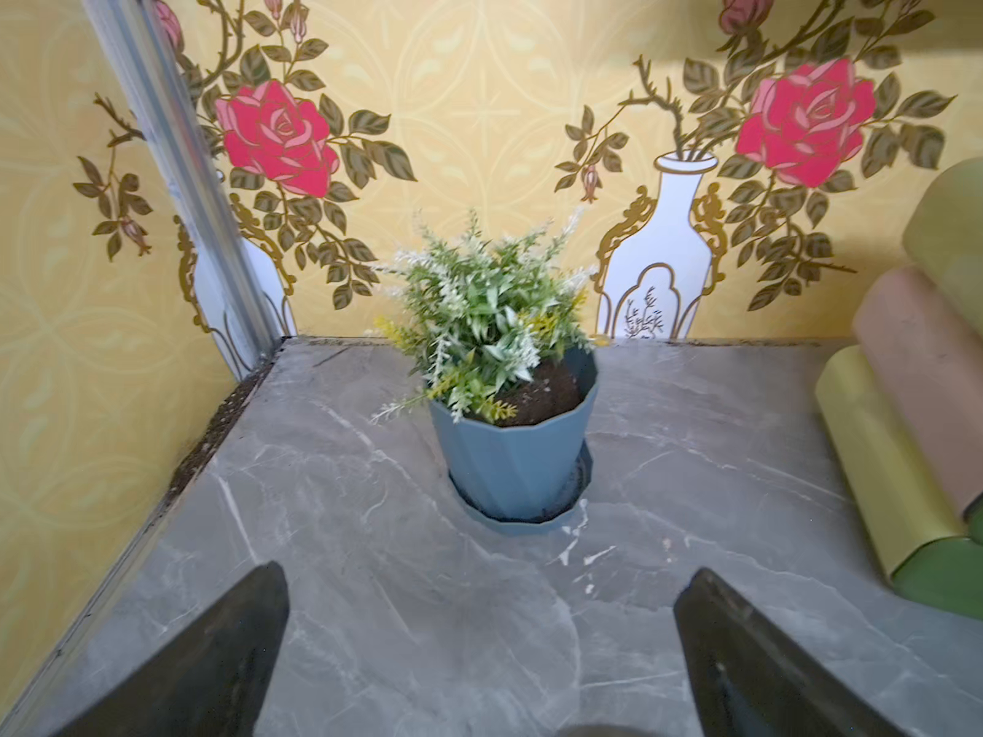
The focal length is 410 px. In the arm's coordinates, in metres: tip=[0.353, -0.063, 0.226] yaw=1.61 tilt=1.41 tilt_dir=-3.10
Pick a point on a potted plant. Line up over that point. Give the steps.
Potted plant: at (489, 333)
Where the gripper would land: below the image
Offset right in the image ~ 0.009 m
Offset up in the image ~ 0.172 m
Image right, in the arm's axes = (cos(yaw), sin(yaw)) = (cos(1.61), sin(1.61)) = (-0.039, 0.999)
Image up, in the arm's axes = (-sin(yaw), cos(yaw)) = (-0.999, -0.039)
Move = offset right * image right + offset up * image up = 0.009 * (-0.039, 0.999) + 0.172 * (-0.999, -0.039) = (-0.172, 0.002) m
Goal = tip + move = (0.353, -0.063) + (-0.172, 0.002) = (0.181, -0.061) m
Distance to move = sqrt((-0.172)**2 + 0.002**2) = 0.172 m
Lined up before moving (within 0.02 m)? 0.172 >= 0.02, so no
